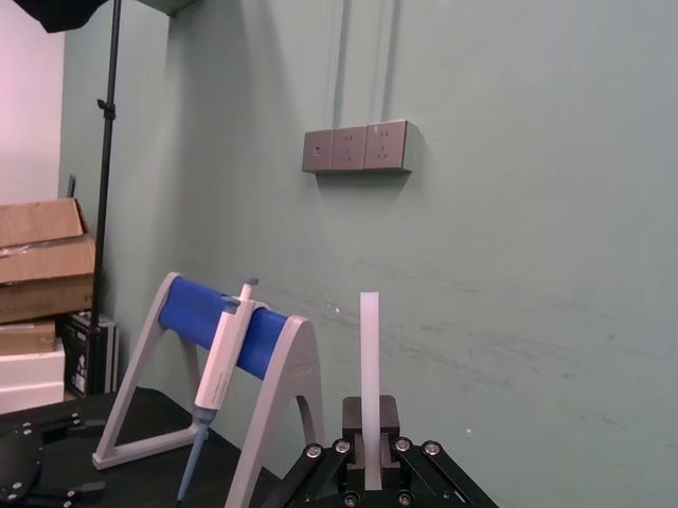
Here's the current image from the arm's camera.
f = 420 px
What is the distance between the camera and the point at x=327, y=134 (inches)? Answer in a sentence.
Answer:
The camera sees the point at x=327, y=134 at a depth of 34.0 in.
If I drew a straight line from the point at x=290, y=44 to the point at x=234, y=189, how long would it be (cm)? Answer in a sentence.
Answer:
Going straight from the point at x=290, y=44 to the point at x=234, y=189 covers 39.4 cm.
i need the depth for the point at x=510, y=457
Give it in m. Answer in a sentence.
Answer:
The camera sees the point at x=510, y=457 at a depth of 0.646 m.
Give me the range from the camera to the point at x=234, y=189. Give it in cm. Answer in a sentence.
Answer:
From where the picture was taken, the point at x=234, y=189 is about 113.9 cm away.
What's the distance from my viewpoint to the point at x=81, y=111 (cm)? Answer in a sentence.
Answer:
The camera sees the point at x=81, y=111 at a depth of 204.9 cm.
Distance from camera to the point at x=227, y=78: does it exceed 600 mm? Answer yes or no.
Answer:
Yes.
